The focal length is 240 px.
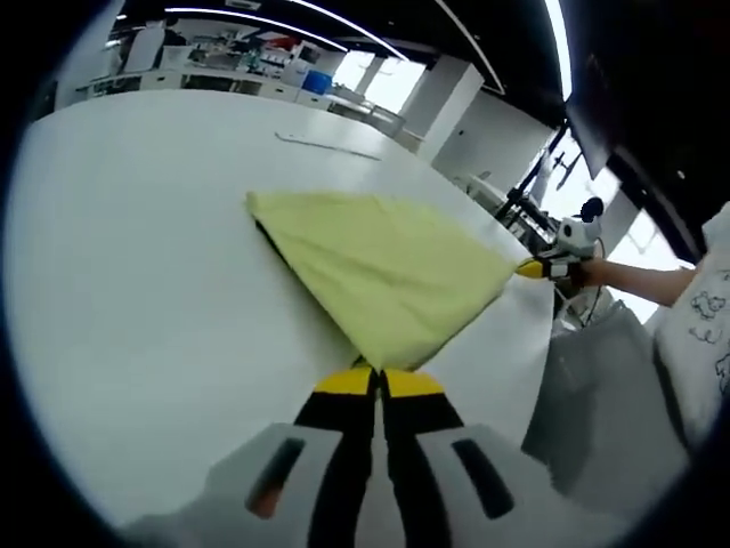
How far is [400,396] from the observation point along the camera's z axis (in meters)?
0.087

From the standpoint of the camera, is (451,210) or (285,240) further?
(451,210)

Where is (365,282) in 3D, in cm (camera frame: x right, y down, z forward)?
(-0.8, 1.3, 19.0)

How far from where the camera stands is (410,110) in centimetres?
402.9

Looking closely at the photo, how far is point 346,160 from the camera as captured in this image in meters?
0.457

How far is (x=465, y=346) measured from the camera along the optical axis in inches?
8.19

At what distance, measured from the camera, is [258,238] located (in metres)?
0.184

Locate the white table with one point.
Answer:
(137,251)

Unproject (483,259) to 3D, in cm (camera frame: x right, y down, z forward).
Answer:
(17.6, -1.1, 36.6)

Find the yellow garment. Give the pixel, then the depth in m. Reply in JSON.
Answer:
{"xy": [382, 268], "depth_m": 0.207}

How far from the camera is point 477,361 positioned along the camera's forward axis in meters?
0.201

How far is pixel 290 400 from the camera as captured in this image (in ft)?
0.357

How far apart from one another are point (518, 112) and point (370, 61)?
4059 millimetres

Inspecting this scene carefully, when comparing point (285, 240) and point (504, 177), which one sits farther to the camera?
point (504, 177)

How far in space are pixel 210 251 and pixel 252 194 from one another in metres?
0.093

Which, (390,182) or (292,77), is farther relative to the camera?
(292,77)

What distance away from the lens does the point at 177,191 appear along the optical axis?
16.9cm

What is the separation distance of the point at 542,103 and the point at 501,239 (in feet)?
15.691

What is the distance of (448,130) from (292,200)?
498.7 cm
